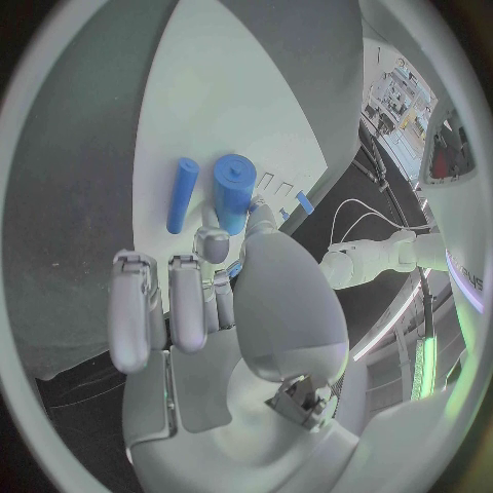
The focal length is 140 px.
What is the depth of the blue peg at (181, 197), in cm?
9.4
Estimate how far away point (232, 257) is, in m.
0.318
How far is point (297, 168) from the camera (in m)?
0.198
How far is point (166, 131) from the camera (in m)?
0.062
